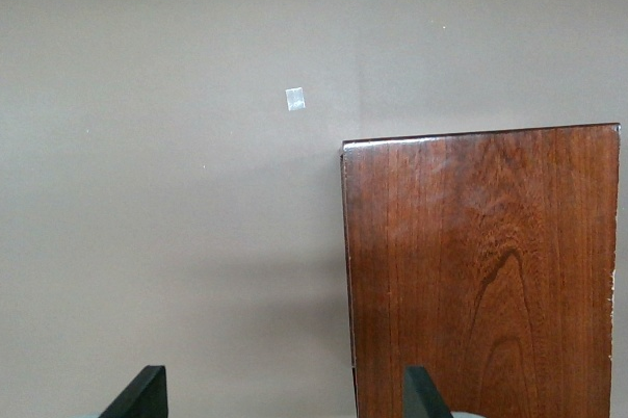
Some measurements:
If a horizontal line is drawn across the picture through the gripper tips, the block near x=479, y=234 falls above it.
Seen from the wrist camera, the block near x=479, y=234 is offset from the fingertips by 0.17 meters right.
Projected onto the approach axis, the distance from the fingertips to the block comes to 0.23 meters.
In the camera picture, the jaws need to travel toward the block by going up.
